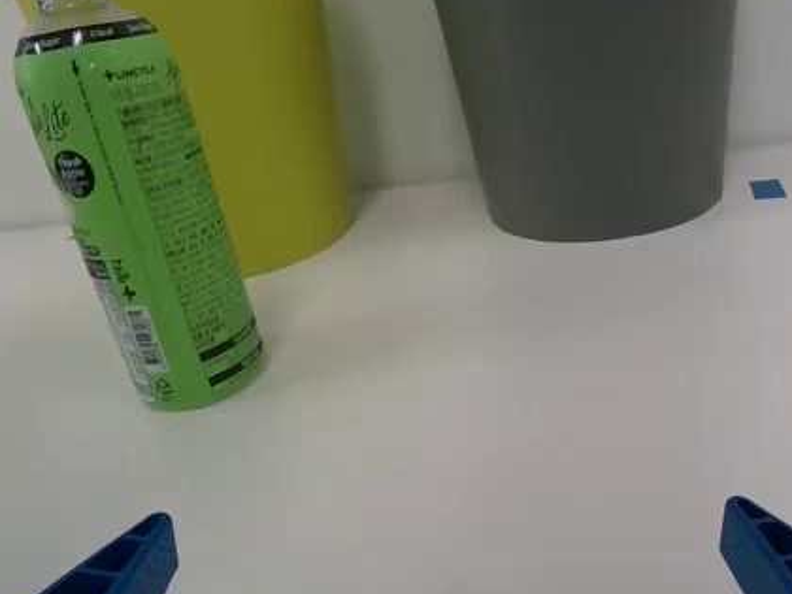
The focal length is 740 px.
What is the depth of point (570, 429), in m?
0.28
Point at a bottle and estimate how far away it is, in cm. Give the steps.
Pixel: (112, 115)
Edge pixels: (57, 184), (196, 132)
Apparent size = √((196 - 57)² + (184 - 132)²) = 148 px
Real size ≈ 6.0 cm
Depth = focal length × real size / apparent size = 740 × 6.0 / 148 = 30.0 cm
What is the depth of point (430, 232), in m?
0.52
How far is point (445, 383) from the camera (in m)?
0.33
